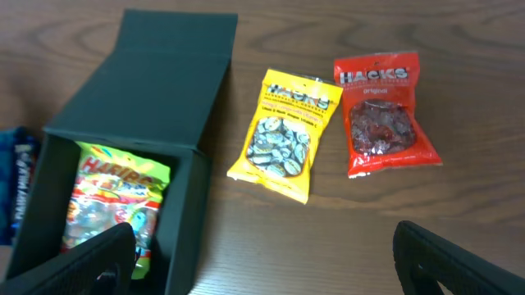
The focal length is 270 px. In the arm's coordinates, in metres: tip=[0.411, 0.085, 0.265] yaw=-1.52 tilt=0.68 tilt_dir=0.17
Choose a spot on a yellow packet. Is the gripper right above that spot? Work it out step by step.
Yellow packet: pixel (298, 102)
Spot straight below the gripper: (279, 220)
Gap right in the picture ~ 0.028 m
Gap up in the picture ~ 0.159 m
Picture right, in the arm's axes = (cos(yaw), sin(yaw)) = (cos(-1.52), sin(-1.52)) = (0.051, -0.999)
Picture up, in the arm's axes = (-sin(yaw), cos(yaw)) = (0.999, 0.051)
Move = gap right * picture right + gap up * picture up = 0.028 * (0.051, -0.999) + 0.159 * (0.999, 0.051) = (0.160, -0.020) m
Target = tip + move = (0.411, 0.085) + (0.160, -0.020) = (0.571, 0.065) m
Distance to move = sqrt(0.160**2 + (-0.020)**2) = 0.161 m
Lined up (within 0.02 m)? 0.161 >= 0.02, so no
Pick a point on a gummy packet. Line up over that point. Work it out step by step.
Gummy packet: pixel (123, 180)
Spot straight below the gripper: (279, 220)
Gap right in the picture ~ -0.209 m
Gap up in the picture ~ 0.050 m
Picture right, in the arm's axes = (cos(yaw), sin(yaw)) = (cos(-1.52), sin(-1.52)) = (0.051, -0.999)
Picture up, in the arm's axes = (-sin(yaw), cos(yaw)) = (0.999, 0.051)
Move = gap right * picture right + gap up * picture up = -0.209 * (0.051, -0.999) + 0.050 * (0.999, 0.051) = (0.039, 0.211) m
Target = tip + move = (0.411, 0.085) + (0.039, 0.211) = (0.450, 0.296) m
Distance to move = sqrt(0.039**2 + 0.211**2) = 0.215 m
Lined up already (within 0.02 m)? 0.215 >= 0.02, so no
